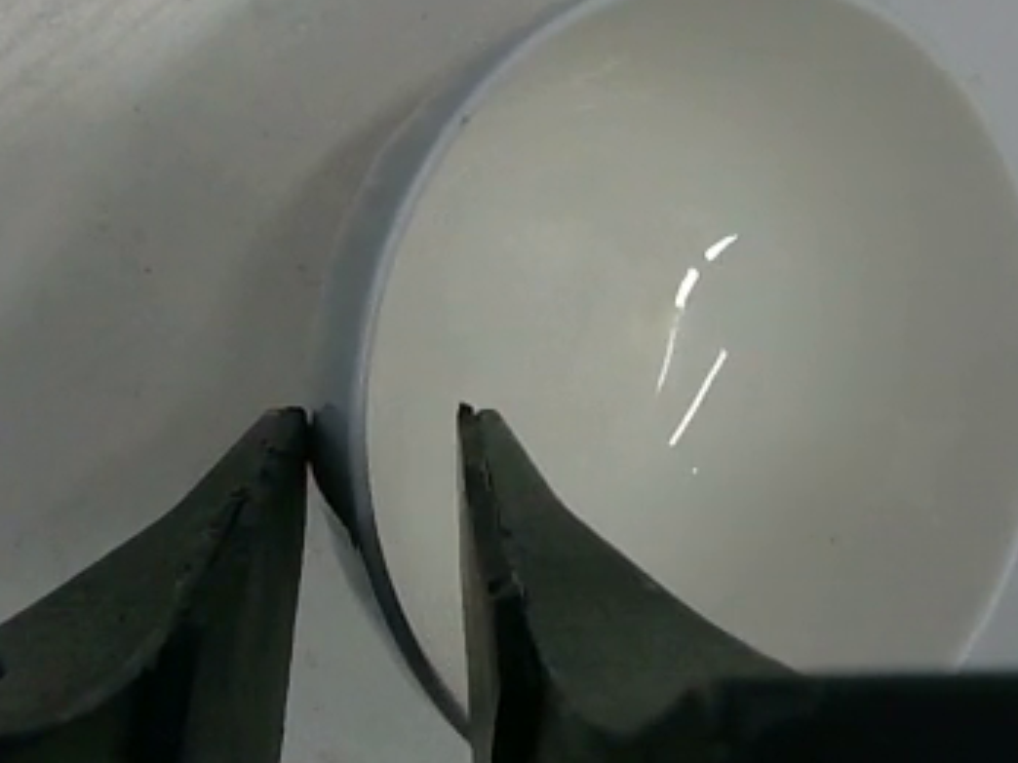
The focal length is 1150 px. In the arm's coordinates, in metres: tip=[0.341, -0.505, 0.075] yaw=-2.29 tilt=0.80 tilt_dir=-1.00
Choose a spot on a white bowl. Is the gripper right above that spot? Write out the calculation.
White bowl: pixel (706, 232)
Going straight down, the gripper lands at: (326, 336)
Gap right in the image ≈ 0.065 m
Gap up in the image ≈ 0.018 m
Image right, in the arm's axes = (cos(yaw), sin(yaw)) = (cos(-2.29), sin(-2.29)) = (-0.659, -0.752)
Image up, in the arm's axes = (-sin(yaw), cos(yaw)) = (0.752, -0.659)
Move = gap right · image right + gap up · image up = 0.065 · (-0.659, -0.752) + 0.018 · (0.752, -0.659) = (-0.029, -0.061) m
Target = tip + move = (0.341, -0.505) + (-0.029, -0.061) = (0.312, -0.566) m
Distance to move = √((-0.029)² + (-0.061)²) = 0.068 m
Lined up (within 0.02 m)? 0.068 ≥ 0.02, so no
